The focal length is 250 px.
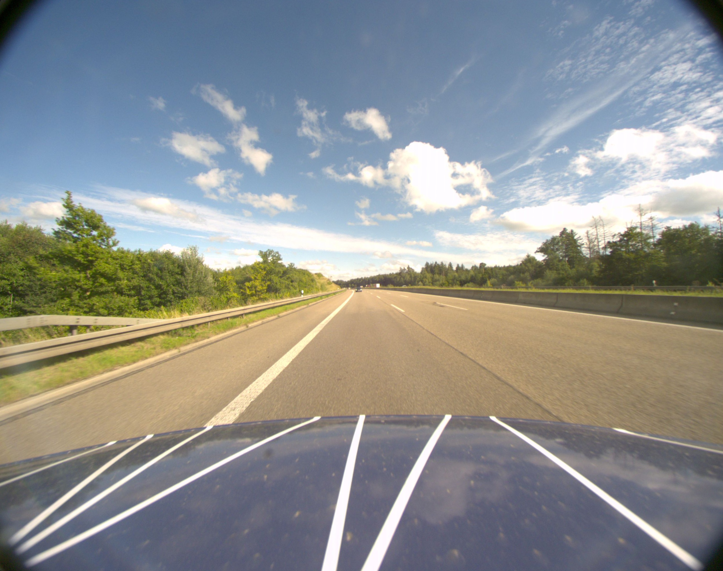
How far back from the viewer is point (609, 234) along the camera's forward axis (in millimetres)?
73727

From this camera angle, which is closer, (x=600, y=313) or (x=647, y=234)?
(x=600, y=313)

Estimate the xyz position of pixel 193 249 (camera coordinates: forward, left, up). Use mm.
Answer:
(39915, 26668, 6076)

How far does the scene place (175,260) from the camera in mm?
38195

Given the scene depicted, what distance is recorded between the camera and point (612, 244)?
66.1 meters

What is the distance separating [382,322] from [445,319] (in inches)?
111

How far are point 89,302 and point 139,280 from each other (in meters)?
31.4

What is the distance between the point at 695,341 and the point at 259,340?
38.4ft

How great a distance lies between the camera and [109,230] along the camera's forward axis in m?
11.4

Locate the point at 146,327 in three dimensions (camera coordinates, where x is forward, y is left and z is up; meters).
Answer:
(6.59, 5.62, -1.02)

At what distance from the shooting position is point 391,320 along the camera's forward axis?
11.6 m

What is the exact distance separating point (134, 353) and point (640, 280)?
95066mm

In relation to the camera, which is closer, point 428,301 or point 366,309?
point 366,309

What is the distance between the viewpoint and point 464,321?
10568mm

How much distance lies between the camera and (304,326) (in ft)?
35.7

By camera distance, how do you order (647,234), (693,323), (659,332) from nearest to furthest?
1. (659,332)
2. (693,323)
3. (647,234)

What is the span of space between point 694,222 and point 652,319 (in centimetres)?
7451

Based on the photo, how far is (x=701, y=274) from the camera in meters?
53.2

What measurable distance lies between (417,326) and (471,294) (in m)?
17.8

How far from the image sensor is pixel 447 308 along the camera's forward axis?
16.0m

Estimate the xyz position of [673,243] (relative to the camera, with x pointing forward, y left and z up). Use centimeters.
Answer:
(5484, -6712, 969)

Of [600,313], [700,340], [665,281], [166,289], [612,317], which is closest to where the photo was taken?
[700,340]

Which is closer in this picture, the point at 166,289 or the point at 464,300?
the point at 464,300
